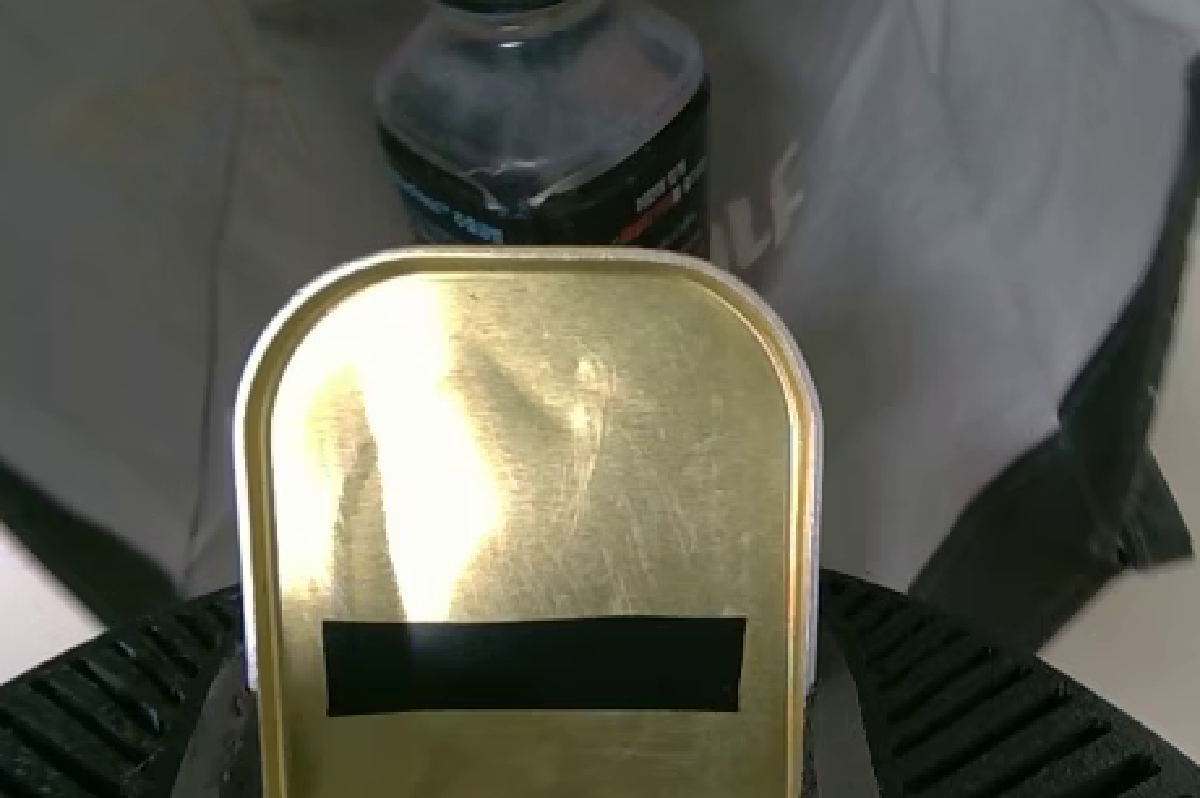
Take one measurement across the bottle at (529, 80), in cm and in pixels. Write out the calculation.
Real size ≈ 7.2 cm
Edge pixels: (376, 80), (708, 80)
Apparent size = 708 - 376 = 332 px
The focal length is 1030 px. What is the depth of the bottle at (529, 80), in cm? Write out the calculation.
Depth = focal length · real size / apparent size = 1030 · 7.2 / 332 = 22.3 cm
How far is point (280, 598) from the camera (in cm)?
9.8
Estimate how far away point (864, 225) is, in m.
0.25
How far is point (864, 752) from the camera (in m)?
0.09
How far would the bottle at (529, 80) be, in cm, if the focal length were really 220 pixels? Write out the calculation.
Depth = focal length · real size / apparent size = 220 · 7.2 / 332 = 4.8 cm
